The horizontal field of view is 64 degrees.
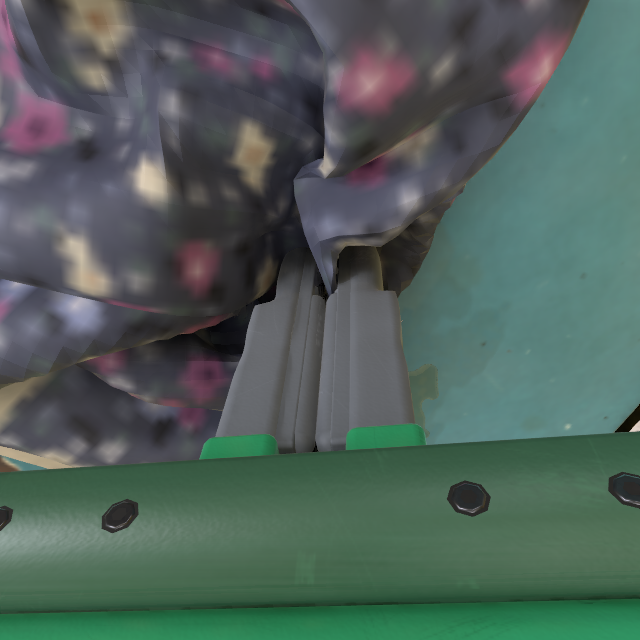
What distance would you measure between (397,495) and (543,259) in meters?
0.13

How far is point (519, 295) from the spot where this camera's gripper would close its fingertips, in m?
0.07

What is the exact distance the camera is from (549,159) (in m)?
0.15

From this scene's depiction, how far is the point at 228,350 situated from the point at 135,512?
0.278 feet

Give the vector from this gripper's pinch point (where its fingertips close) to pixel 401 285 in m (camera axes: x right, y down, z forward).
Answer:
(0.020, 0.000, 0.001)

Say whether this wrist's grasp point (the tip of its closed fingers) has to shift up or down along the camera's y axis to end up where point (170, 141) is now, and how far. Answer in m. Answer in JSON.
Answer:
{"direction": "up", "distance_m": 0.026}

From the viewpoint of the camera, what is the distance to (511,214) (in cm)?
15.5

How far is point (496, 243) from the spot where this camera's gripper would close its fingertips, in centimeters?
5.3

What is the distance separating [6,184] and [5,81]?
28 mm

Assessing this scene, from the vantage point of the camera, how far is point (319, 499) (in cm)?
6.2

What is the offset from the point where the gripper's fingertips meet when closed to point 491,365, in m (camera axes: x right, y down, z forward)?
(0.059, 0.027, 0.036)

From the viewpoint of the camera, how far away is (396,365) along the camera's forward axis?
9.5 centimetres

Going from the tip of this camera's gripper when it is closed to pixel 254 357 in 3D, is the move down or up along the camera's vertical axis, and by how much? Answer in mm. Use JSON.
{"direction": "down", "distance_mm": 18}

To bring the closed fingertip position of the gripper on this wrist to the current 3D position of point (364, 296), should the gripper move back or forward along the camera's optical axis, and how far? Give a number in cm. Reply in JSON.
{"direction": "back", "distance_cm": 3.6}

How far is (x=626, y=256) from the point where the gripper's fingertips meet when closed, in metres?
0.10

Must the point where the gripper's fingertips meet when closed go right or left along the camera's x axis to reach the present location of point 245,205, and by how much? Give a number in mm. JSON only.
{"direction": "left", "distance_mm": 22}

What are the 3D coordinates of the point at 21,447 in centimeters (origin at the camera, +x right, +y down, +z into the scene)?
(-8.4, 3.6, 14.3)

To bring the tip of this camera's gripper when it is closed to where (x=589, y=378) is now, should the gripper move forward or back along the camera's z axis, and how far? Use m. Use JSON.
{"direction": "forward", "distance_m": 0.047}

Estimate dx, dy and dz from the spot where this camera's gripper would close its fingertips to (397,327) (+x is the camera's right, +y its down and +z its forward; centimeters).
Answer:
(1.1, 1.2, -4.7)

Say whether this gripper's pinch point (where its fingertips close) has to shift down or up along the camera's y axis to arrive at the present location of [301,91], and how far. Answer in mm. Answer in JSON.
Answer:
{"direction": "up", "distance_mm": 39}
